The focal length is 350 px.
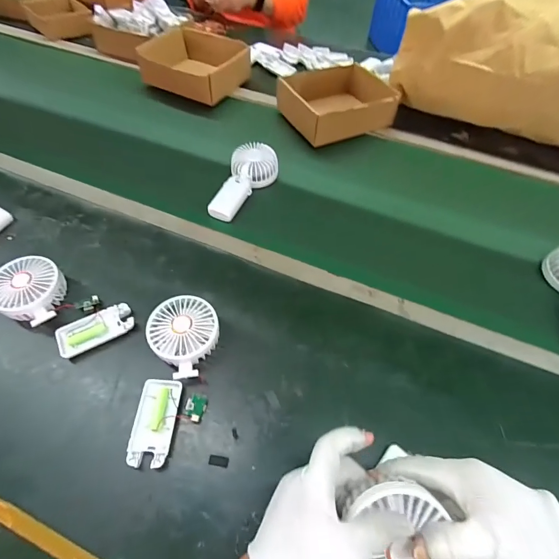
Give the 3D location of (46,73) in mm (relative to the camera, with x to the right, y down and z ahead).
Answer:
(-491, -433, 744)

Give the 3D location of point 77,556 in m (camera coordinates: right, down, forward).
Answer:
(-0.201, 0.276, 0.352)

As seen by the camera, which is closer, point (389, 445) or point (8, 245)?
point (389, 445)

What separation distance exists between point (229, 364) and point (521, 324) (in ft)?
1.464

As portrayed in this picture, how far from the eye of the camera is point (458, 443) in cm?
41.6

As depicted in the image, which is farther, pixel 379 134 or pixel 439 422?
pixel 379 134

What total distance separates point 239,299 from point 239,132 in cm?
47.6

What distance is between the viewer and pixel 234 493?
1.262 feet

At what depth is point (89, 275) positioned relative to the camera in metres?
0.532

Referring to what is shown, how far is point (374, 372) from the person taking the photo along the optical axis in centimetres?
45.6

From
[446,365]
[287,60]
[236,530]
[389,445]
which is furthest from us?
[287,60]

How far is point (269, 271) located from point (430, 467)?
1.077 ft

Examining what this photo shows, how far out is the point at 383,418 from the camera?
0.426 m

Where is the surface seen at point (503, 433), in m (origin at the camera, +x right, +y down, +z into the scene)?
(0.265, 0.183, 0.419)

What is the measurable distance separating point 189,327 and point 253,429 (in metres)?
0.147

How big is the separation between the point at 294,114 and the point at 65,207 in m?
0.465

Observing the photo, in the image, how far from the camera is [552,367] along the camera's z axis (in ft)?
1.564

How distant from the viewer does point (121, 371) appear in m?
0.462

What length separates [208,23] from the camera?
1067 millimetres

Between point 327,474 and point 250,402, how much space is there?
16.4 centimetres

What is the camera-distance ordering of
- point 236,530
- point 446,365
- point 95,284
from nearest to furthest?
point 236,530 < point 446,365 < point 95,284

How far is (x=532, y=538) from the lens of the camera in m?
0.254

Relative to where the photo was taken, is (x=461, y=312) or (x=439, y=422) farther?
(x=461, y=312)
